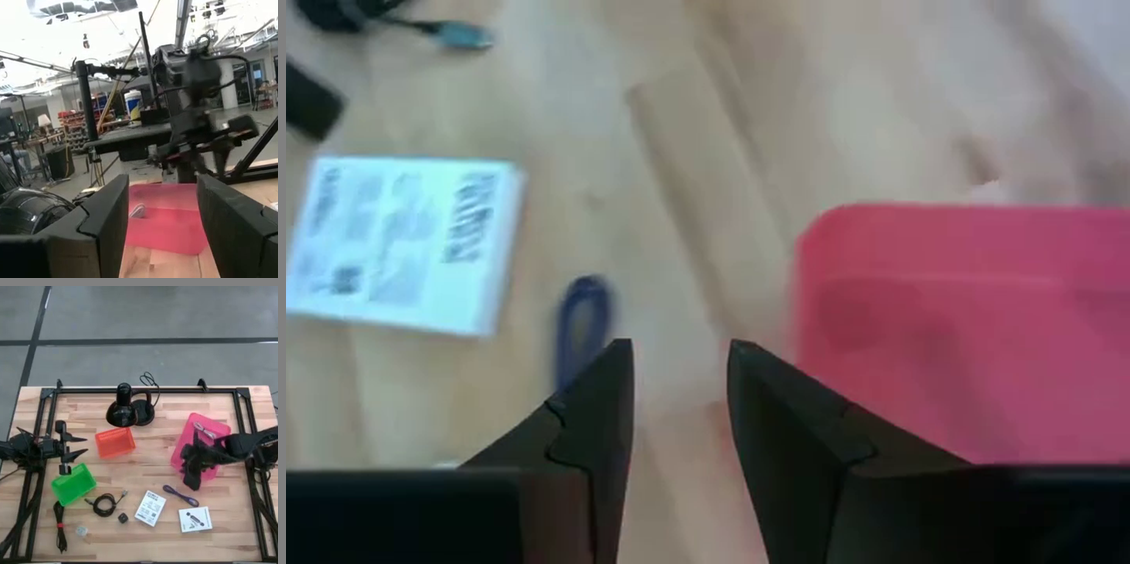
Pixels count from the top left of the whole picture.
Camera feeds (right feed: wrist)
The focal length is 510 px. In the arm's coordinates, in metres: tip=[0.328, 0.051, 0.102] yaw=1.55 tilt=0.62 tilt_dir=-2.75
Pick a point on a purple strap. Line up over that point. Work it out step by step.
Purple strap: at (587, 320)
Spot straight below the gripper: (739, 373)
Error right in the image ≈ -0.068 m
Error up in the image ≈ 0.024 m
Image right, in the arm's axes = (cos(yaw), sin(yaw)) = (cos(1.55), sin(1.55)) = (0.021, 1.000)
Image up, in the arm's axes = (-sin(yaw), cos(yaw)) = (-1.000, 0.021)
Move = error right · image right + error up · image up = -0.068 · (0.021, 1.000) + 0.024 · (-1.000, 0.021) = (-0.025, -0.067) m
New position = tip + move = (0.328, 0.051) + (-0.025, -0.067) = (0.303, -0.016) m
Length of the move = √((-0.025)² + (-0.067)²) = 0.072 m
Lined up before the move (within 0.02 m)? 0.072 ≥ 0.02, so no
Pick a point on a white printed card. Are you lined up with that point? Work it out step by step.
White printed card: at (400, 243)
Spot straight below the gripper: (739, 373)
Error right in the image ≈ -0.155 m
Error up in the image ≈ 0.061 m
Image right, in the arm's axes = (cos(yaw), sin(yaw)) = (cos(1.55), sin(1.55)) = (0.021, 1.000)
Image up, in the arm's axes = (-sin(yaw), cos(yaw)) = (-1.000, 0.021)
Move = error right · image right + error up · image up = -0.155 · (0.021, 1.000) + 0.061 · (-1.000, 0.021) = (-0.064, -0.154) m
New position = tip + move = (0.328, 0.051) + (-0.064, -0.154) = (0.264, -0.103) m
Length of the move = √((-0.064)² + (-0.154)²) = 0.167 m
Lined up (within 0.02 m)? 0.167 ≥ 0.02, so no
